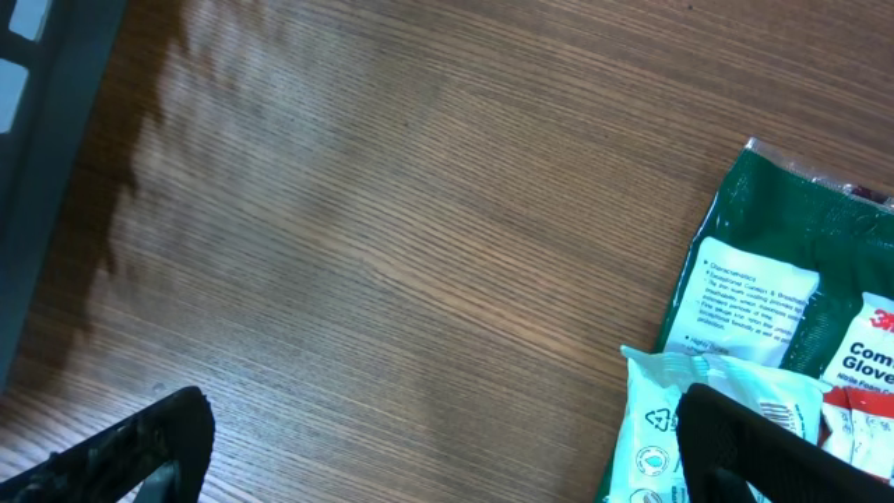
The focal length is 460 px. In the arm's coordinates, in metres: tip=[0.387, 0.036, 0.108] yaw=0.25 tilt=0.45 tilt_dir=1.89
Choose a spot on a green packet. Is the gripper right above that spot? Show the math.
Green packet: at (784, 292)
Where the gripper would land: (455, 323)
Error right in the picture ≈ 0.147 m
Error up in the picture ≈ 0.016 m
Picture right, in the arm's axes = (cos(yaw), sin(yaw)) = (cos(0.25), sin(0.25)) = (0.969, 0.247)
Picture up, in the arm's axes = (-sin(yaw), cos(yaw)) = (-0.247, 0.969)
Move = error right × picture right + error up × picture up = 0.147 × (0.969, 0.247) + 0.016 × (-0.247, 0.969) = (0.138, 0.052) m
Target = tip + move = (0.387, 0.036) + (0.138, 0.052) = (0.525, 0.088) m
Distance to move = √(0.138² + 0.052²) = 0.147 m
Lined up (within 0.02 m)? 0.147 ≥ 0.02, so no
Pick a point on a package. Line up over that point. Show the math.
Package: at (780, 393)
Where the gripper would land: (455, 323)
Error right in the picture ≈ 0.134 m
Error up in the picture ≈ -0.024 m
Picture right, in the arm's axes = (cos(yaw), sin(yaw)) = (cos(0.25), sin(0.25)) = (0.969, 0.247)
Picture up, in the arm's axes = (-sin(yaw), cos(yaw)) = (-0.247, 0.969)
Move = error right × picture right + error up × picture up = 0.134 × (0.969, 0.247) + (-0.024) × (-0.247, 0.969) = (0.136, 0.010) m
Target = tip + move = (0.387, 0.036) + (0.136, 0.010) = (0.523, 0.046) m
Distance to move = √(0.136² + 0.010²) = 0.136 m
Lined up before the move (within 0.02 m)? 0.136 ≥ 0.02, so no
